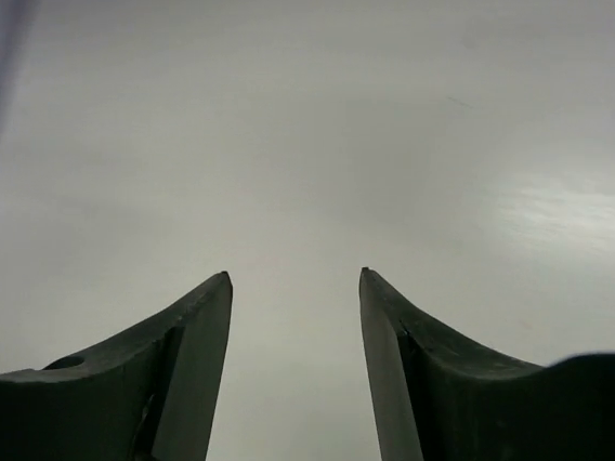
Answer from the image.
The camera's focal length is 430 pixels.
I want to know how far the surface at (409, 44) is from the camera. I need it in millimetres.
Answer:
369 millimetres.
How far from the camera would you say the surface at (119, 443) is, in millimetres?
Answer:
64 millimetres.
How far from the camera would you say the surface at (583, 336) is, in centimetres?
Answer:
27.9 centimetres.
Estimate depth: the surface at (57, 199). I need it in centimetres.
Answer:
53.1 centimetres.
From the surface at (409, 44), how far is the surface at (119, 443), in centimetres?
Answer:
38.0 centimetres.
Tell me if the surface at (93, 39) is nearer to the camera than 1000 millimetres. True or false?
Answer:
True.
